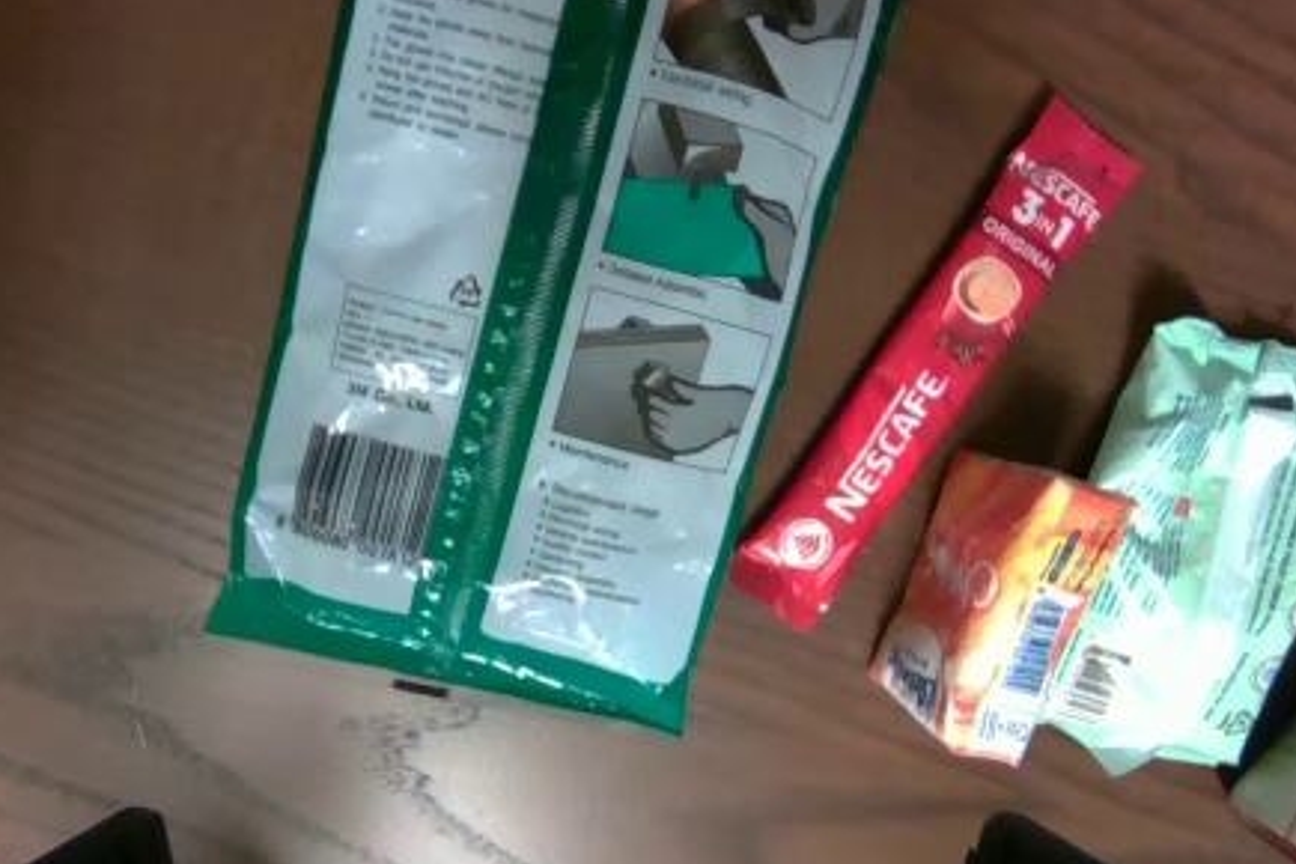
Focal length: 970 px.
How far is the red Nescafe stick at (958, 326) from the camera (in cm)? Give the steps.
True span ≈ 15.4 cm
Edges: (761, 599), (1098, 133)
Span in pixels = √((1098 - 761)² + (599 - 133)²) = 575 px
Distance from the camera = focal length × true span / span in pixels = 970 × 15.4 / 575 = 26.0 cm
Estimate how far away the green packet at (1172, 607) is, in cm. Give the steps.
True span ≈ 12.8 cm
Edges: (1102, 761), (1292, 350)
Span in pixels = √((1292 - 1102)² + (761 - 350)²) = 453 px
Distance from the camera = focal length × true span / span in pixels = 970 × 12.8 / 453 = 27.4 cm
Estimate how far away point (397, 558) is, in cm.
26.3
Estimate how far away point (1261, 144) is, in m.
0.266
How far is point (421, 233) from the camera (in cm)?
24.8
